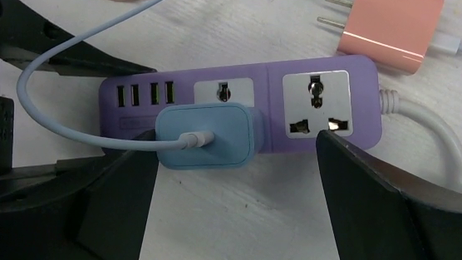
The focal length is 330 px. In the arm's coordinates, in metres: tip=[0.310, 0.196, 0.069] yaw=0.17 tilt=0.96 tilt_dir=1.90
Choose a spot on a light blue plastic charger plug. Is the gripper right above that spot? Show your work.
Light blue plastic charger plug: pixel (235, 123)
Where the gripper would land: (237, 138)
Gap right in the image ≈ 0.003 m
Gap up in the image ≈ 0.008 m
Image right, in the arm's axes = (cos(yaw), sin(yaw)) = (cos(0.17), sin(0.17)) = (0.986, 0.169)
Image up, in the arm's axes = (-sin(yaw), cos(yaw)) = (-0.169, 0.986)
Move = gap right × image right + gap up × image up = 0.003 × (0.986, 0.169) + 0.008 × (-0.169, 0.986) = (0.002, 0.008) m
Target = tip + move = (0.310, 0.196) + (0.002, 0.008) = (0.312, 0.204) m
Distance to move = √(0.002² + 0.008²) = 0.008 m
Lined up (within 0.02 m)? 0.008 < 0.02, so yes
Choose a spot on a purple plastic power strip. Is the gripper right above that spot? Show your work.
Purple plastic power strip: pixel (128, 112)
Where the gripper would land: (237, 138)
Gap right in the image ≈ -0.071 m
Gap up in the image ≈ 0.013 m
Image right, in the arm's axes = (cos(yaw), sin(yaw)) = (cos(0.17), sin(0.17)) = (0.986, 0.169)
Image up, in the arm's axes = (-sin(yaw), cos(yaw)) = (-0.169, 0.986)
Move = gap right × image right + gap up × image up = -0.071 × (0.986, 0.169) + 0.013 × (-0.169, 0.986) = (-0.072, 0.001) m
Target = tip + move = (0.310, 0.196) + (-0.072, 0.001) = (0.238, 0.197) m
Distance to move = √((-0.072)² + 0.001²) = 0.072 m
Lined up (within 0.02 m)? 0.072 ≥ 0.02, so no
